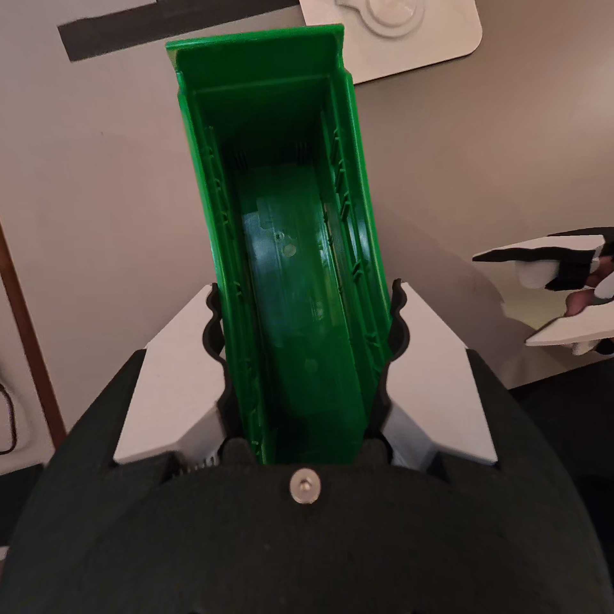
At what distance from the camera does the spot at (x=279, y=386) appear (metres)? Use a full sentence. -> The spot at (x=279, y=386) appears at a camera distance of 0.221 m.
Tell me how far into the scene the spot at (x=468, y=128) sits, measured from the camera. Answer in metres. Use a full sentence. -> From where the picture was taken, the spot at (x=468, y=128) is about 0.350 m away.
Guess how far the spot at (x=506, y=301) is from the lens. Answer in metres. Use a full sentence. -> The distance from the camera to the spot at (x=506, y=301) is 0.353 m.
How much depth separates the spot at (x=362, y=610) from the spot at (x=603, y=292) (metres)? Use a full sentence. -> Depth-wise, the spot at (x=603, y=292) exceeds the spot at (x=362, y=610) by 0.197 m.
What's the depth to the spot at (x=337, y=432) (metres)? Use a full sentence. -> In camera coordinates, the spot at (x=337, y=432) has a depth of 0.214 m.
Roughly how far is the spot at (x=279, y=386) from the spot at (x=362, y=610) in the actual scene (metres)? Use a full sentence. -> The vector from the spot at (x=279, y=386) to the spot at (x=362, y=610) has a length of 0.189 m.
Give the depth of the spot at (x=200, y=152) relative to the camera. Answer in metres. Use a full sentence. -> In this image, the depth of the spot at (x=200, y=152) is roughly 0.151 m.
